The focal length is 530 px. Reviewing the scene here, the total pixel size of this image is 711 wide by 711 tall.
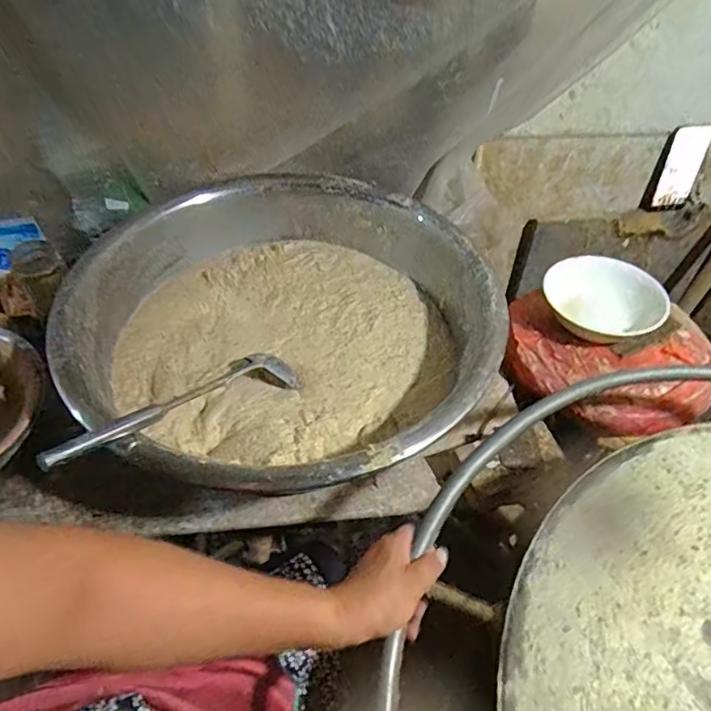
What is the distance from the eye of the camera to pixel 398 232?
927 millimetres

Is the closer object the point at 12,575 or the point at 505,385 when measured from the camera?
the point at 12,575

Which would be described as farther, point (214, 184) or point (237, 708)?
point (214, 184)

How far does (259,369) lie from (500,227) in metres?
0.581

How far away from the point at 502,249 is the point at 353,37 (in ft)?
1.636

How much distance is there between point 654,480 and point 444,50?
26.77 inches

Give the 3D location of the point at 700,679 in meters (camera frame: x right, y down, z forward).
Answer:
(0.264, 0.248, 0.406)

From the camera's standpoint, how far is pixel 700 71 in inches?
35.17

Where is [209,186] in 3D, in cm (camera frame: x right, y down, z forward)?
(-25.9, -30.0, 94.1)

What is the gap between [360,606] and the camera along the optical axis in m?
0.426

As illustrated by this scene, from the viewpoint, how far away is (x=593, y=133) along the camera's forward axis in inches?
37.65

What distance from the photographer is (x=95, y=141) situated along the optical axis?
88.0 centimetres

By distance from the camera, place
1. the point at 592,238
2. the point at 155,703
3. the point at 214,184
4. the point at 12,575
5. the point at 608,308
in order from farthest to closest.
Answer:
1. the point at 592,238
2. the point at 214,184
3. the point at 608,308
4. the point at 155,703
5. the point at 12,575

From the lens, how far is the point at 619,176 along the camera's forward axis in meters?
1.009

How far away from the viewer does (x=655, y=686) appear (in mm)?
401

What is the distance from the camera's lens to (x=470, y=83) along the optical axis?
87.8cm

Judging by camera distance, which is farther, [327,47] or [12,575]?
[327,47]

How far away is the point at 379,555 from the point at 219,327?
0.490 meters

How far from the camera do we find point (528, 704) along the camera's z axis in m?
0.394

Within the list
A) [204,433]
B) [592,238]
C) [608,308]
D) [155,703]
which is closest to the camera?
[155,703]

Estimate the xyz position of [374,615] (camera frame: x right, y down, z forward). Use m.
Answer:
(0.015, 0.209, 0.426)

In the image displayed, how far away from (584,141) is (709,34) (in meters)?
0.229

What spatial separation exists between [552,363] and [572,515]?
375mm
